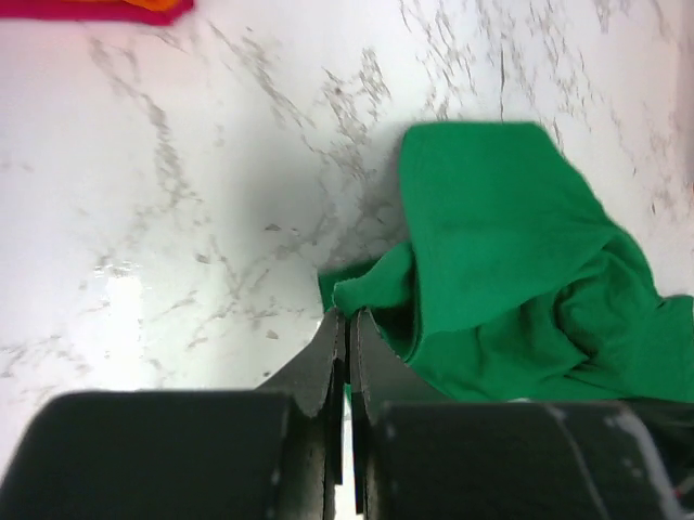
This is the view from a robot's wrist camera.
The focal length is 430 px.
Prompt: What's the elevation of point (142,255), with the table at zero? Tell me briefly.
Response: Its height is 0.0 cm.

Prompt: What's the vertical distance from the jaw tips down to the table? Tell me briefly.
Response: The drop is 22.4 cm.

